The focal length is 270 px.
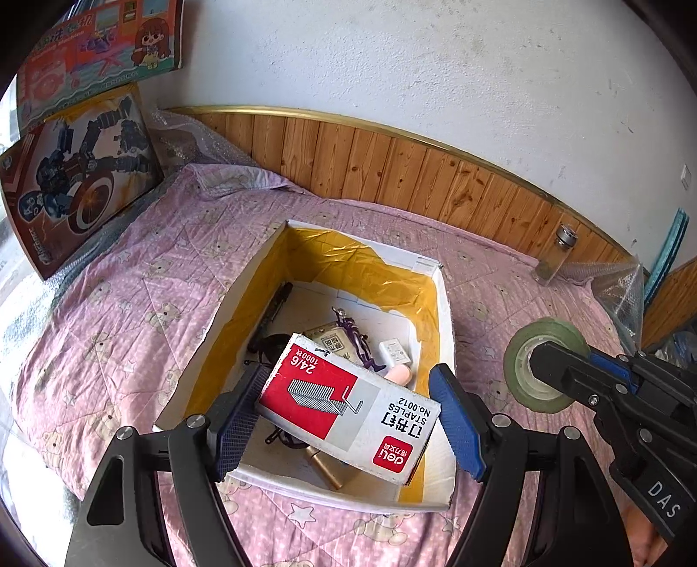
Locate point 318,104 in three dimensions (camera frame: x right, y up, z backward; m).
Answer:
(-0.073, 0.475, -0.538)

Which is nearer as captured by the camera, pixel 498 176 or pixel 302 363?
pixel 302 363

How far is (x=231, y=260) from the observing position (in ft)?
1.486

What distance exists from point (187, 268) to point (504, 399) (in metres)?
0.577

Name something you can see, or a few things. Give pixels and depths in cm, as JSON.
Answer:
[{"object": "purple figurine", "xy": [353, 336], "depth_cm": 35.1}, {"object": "small white charger", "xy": [394, 352], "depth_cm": 35.5}, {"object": "pink quilted bed", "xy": [131, 305], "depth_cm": 33.0}, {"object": "black pen", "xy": [279, 301], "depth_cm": 39.2}, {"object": "container", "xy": [444, 305], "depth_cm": 29.8}]

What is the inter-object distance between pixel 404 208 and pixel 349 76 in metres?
0.385

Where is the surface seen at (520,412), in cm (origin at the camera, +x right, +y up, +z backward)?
(27.3, -18.5, -33.2)

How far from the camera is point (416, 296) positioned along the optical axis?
399mm

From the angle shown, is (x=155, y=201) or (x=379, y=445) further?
(x=155, y=201)

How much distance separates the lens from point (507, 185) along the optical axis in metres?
0.585

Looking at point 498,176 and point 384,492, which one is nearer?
point 384,492

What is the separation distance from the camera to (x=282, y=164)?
655mm

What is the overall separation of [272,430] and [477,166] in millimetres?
709

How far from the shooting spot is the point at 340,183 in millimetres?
675

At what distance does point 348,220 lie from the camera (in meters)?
0.626

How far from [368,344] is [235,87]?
2.372 feet

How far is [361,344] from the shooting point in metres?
0.346

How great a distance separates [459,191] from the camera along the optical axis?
0.630 metres
